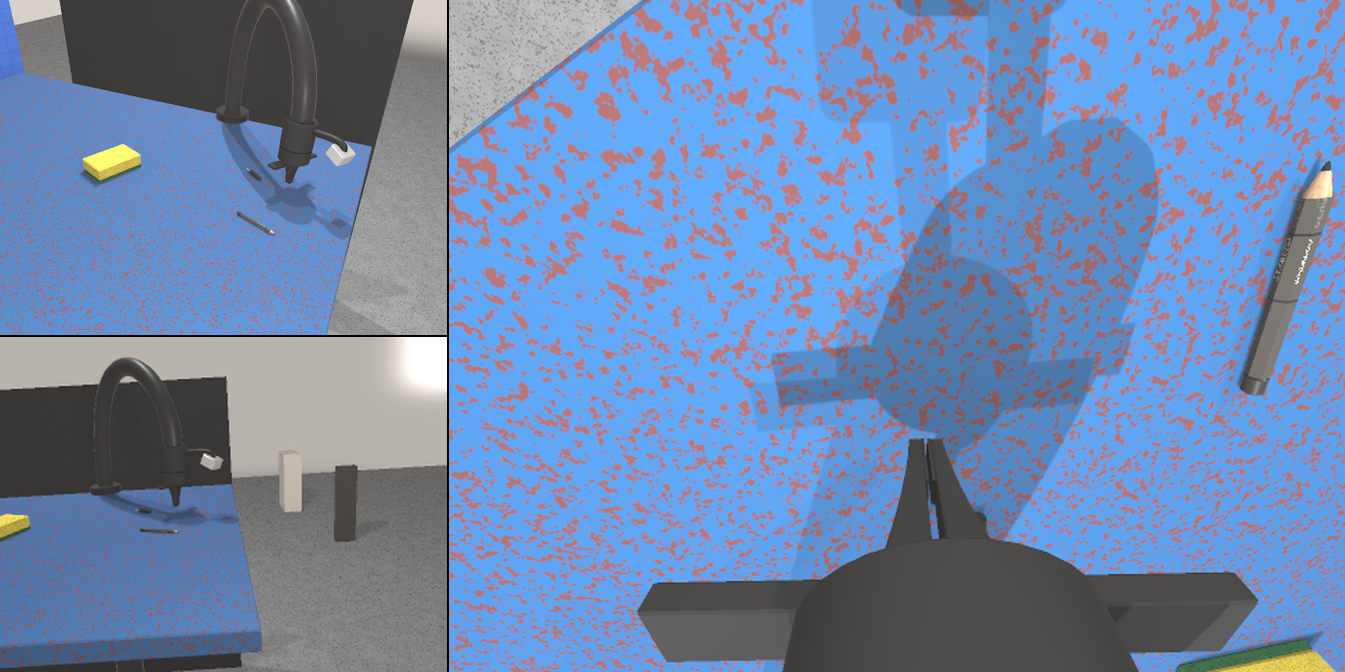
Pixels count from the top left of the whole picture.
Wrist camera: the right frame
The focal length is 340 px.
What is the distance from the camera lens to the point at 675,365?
0.112 metres

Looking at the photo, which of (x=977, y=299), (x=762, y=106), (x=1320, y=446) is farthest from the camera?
(x=1320, y=446)

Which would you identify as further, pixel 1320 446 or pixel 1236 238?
pixel 1320 446

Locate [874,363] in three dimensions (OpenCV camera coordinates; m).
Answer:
(-0.008, 0.010, 0.120)

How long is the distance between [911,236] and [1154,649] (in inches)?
4.56

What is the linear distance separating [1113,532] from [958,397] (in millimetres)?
129

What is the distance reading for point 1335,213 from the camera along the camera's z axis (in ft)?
0.376

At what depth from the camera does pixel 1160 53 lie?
90 mm

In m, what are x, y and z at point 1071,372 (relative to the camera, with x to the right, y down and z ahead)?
(0.068, 0.014, 0.131)

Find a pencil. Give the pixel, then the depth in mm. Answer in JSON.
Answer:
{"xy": [1288, 280], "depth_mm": 117}

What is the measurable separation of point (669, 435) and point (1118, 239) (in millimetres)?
171

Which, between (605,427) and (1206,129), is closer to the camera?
(1206,129)

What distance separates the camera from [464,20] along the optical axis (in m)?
0.654

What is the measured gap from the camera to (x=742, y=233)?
98mm

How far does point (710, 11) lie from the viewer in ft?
0.254

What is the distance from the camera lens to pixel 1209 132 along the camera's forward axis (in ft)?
0.326

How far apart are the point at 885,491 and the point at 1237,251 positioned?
0.160 metres

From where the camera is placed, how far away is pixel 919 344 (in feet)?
0.389
